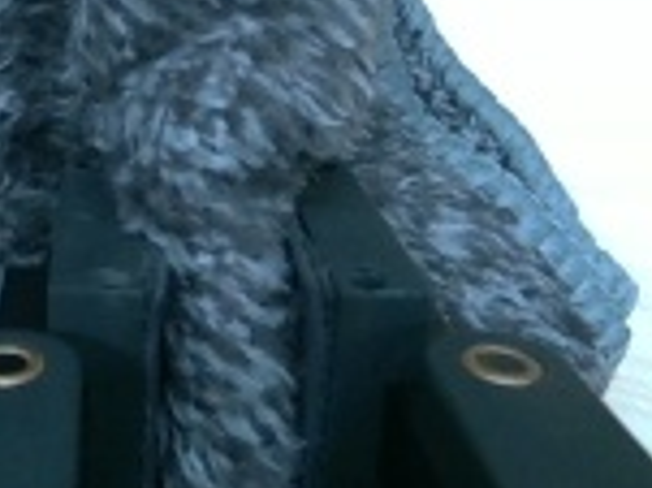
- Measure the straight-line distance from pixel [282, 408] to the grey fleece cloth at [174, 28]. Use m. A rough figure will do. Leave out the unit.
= 0.04
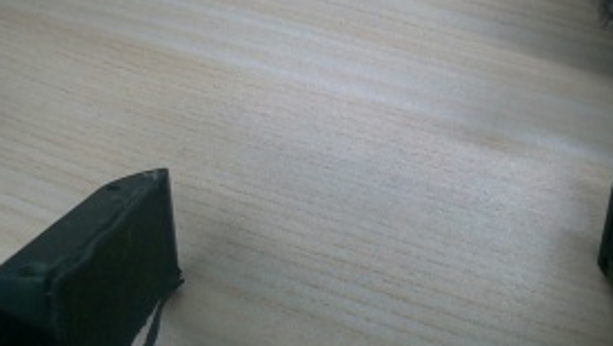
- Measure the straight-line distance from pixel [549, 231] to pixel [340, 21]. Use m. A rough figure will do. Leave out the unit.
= 0.08
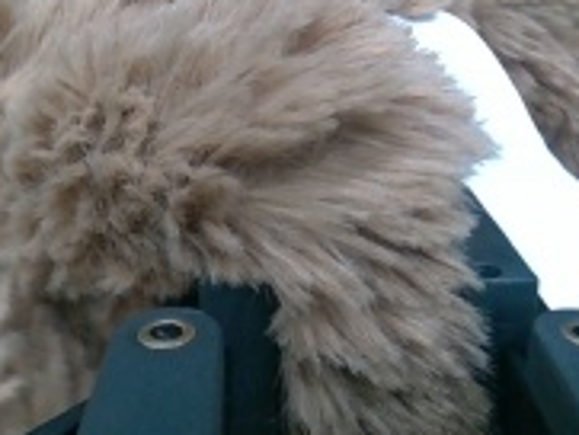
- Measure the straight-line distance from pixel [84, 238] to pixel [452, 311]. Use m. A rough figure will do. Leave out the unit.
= 0.05
